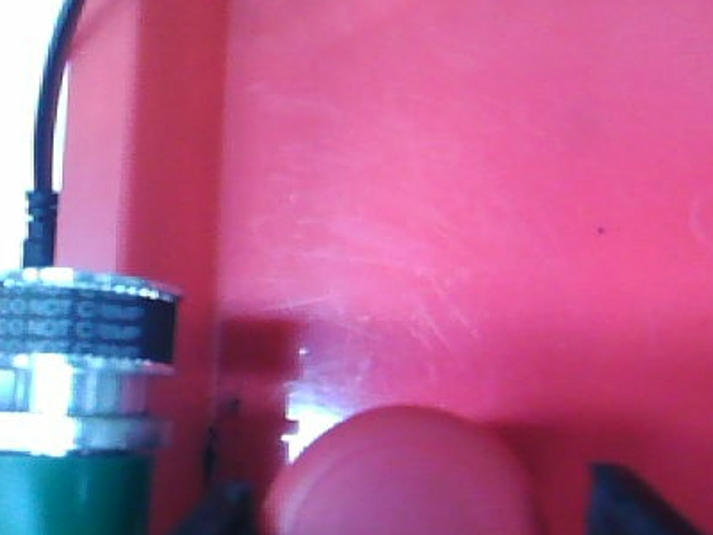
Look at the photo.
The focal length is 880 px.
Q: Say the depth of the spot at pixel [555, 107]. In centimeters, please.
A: Around 20.3 centimeters
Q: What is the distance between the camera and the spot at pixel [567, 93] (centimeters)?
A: Around 20.3 centimeters
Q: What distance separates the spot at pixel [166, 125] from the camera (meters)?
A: Around 0.189 meters
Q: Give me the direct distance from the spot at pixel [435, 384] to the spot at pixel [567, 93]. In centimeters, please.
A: Around 7.4 centimeters
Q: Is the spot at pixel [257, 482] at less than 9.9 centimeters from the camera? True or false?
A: False
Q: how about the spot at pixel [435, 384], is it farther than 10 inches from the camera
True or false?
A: False
